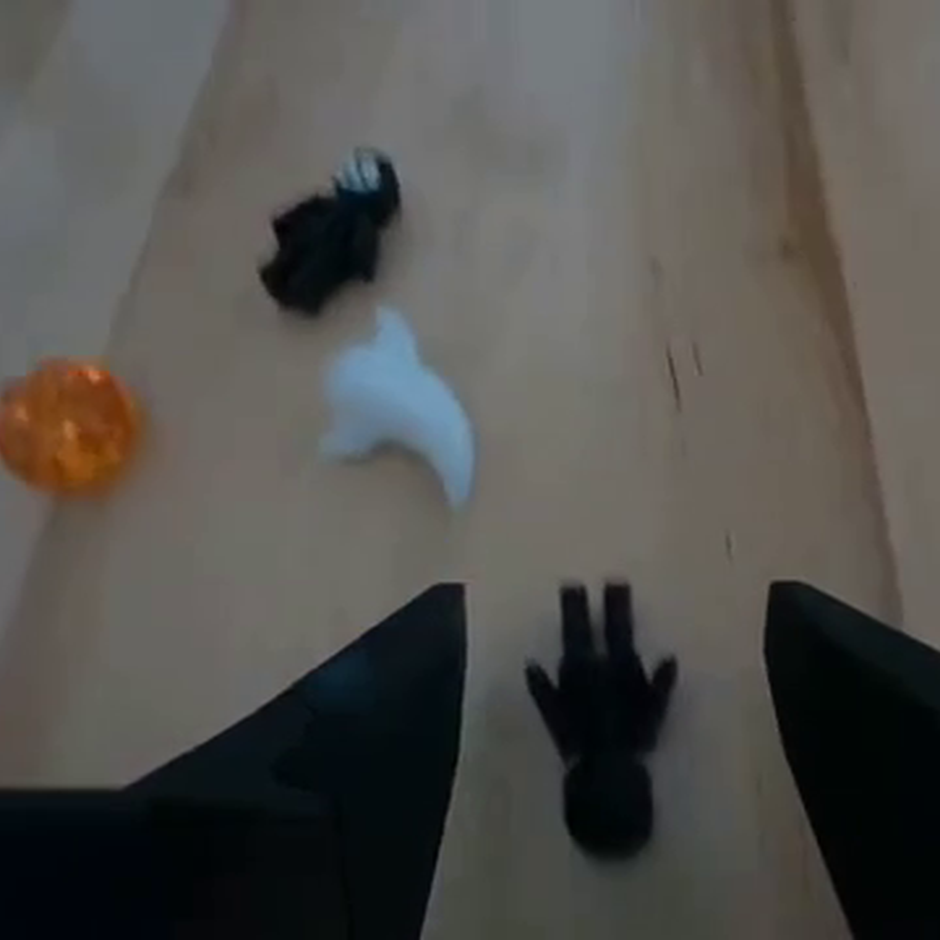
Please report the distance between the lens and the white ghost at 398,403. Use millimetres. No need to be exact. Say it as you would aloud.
One hundred forty-four millimetres
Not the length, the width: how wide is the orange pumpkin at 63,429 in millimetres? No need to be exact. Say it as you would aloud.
Twenty-six millimetres
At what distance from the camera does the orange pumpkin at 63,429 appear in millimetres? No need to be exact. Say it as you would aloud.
One hundred forty-seven millimetres
